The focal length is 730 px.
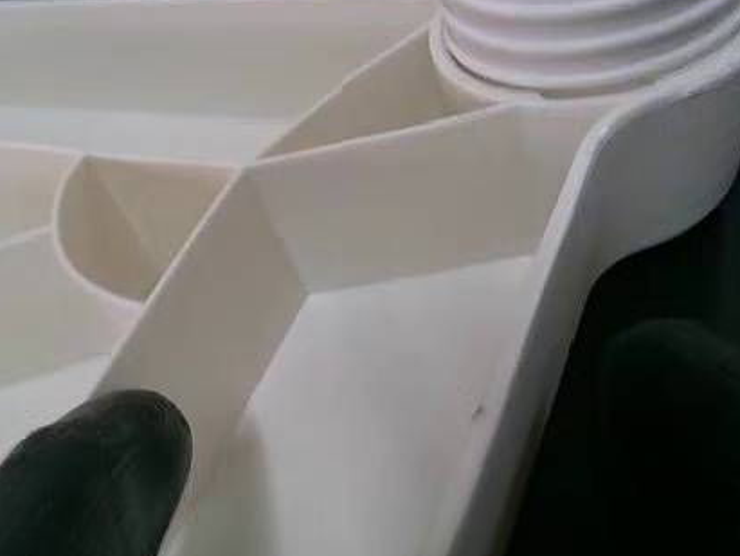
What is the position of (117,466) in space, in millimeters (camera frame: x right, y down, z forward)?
(-26, 20, 74)

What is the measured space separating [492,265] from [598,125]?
0.118 feet

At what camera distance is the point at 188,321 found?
0.411 ft

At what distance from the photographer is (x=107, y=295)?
13.7 cm

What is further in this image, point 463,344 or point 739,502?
point 463,344

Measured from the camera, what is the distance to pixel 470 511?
75mm

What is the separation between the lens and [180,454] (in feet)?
0.307

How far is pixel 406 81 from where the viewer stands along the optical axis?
0.156 metres

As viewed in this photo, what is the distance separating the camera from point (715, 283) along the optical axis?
0.421 ft

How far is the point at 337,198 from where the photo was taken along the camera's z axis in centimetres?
13.7

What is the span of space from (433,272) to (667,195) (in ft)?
0.142

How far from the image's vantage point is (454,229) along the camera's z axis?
0.440 feet

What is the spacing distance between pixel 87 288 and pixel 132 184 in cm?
2.7

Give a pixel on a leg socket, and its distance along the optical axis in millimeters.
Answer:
(685, 162), 117 millimeters

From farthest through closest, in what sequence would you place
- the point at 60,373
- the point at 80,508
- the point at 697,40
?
1. the point at 60,373
2. the point at 697,40
3. the point at 80,508

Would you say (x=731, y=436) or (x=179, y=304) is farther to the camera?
(x=179, y=304)

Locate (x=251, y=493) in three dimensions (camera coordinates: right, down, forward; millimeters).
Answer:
(-20, 37, 122)

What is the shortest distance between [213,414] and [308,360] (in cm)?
2.1
